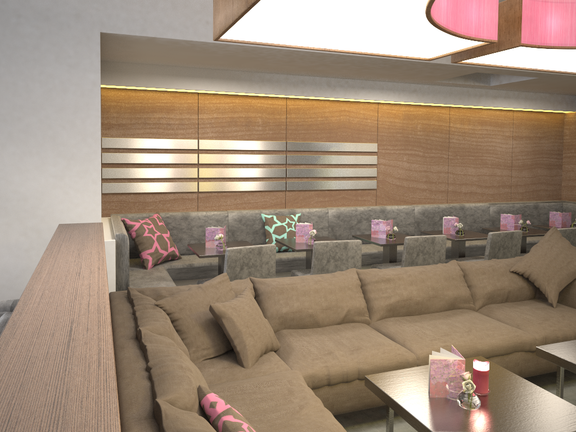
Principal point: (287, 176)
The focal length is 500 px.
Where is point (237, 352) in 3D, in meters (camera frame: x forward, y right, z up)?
(2.36, -0.24, -0.83)

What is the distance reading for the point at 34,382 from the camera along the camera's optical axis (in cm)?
84

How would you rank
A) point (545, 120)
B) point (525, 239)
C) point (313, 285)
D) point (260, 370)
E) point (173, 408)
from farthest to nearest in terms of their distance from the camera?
point (545, 120) > point (525, 239) > point (313, 285) > point (260, 370) > point (173, 408)

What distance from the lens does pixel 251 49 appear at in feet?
12.2

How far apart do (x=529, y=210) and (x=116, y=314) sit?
5287 millimetres

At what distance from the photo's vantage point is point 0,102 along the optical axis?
3038 millimetres

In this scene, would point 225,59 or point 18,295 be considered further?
point 225,59

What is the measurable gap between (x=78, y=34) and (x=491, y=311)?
3.21 meters

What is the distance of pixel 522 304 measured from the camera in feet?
11.0

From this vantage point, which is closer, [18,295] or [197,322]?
[197,322]

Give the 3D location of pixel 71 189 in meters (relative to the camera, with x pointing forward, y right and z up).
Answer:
(3.21, -1.39, -0.08)

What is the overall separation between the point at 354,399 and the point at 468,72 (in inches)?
129

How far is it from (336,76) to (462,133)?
75.9 inches

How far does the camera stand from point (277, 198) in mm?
5088

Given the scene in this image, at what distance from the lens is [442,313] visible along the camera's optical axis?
3.17 metres

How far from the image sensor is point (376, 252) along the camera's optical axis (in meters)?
4.87

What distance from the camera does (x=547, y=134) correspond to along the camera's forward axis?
6.37m

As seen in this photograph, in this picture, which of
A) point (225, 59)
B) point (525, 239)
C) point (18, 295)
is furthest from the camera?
point (525, 239)

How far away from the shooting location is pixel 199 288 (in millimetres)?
2585

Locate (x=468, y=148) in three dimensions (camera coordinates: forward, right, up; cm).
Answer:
(593, 216, 33)

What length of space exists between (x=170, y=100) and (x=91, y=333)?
150 inches

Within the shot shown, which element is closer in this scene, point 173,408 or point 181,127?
point 173,408

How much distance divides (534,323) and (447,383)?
126 centimetres
